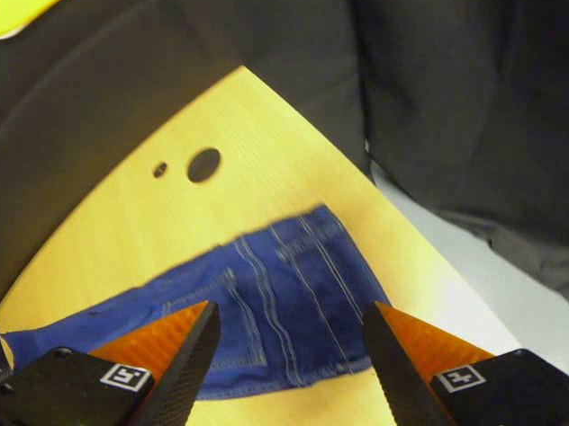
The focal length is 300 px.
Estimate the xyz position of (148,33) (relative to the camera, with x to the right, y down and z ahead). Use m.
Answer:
(-0.158, -0.228, 0.240)

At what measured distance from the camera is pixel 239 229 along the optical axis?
0.981 ft

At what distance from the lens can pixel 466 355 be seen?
8.0 centimetres

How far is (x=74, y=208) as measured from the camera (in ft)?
1.33

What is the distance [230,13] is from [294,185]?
0.26 metres

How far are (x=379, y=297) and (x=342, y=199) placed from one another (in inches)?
4.41

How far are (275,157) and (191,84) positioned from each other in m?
0.18

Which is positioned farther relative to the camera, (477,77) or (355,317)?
(477,77)

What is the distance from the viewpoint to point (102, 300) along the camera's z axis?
1.083 feet

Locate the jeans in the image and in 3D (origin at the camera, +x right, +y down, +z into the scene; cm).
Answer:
(282, 298), at (-0.2, 8.1, 22.8)

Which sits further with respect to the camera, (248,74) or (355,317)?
(248,74)

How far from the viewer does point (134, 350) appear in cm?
9.0

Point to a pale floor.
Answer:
(517, 306)

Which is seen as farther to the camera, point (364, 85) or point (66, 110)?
point (364, 85)

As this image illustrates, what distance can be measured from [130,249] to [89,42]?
296 mm

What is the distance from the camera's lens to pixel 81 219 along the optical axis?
15.65 inches

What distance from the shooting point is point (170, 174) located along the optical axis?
0.36 metres

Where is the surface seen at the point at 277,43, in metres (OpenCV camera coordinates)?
(-0.010, -0.280, 0.353)

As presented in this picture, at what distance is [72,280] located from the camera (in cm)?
36.6
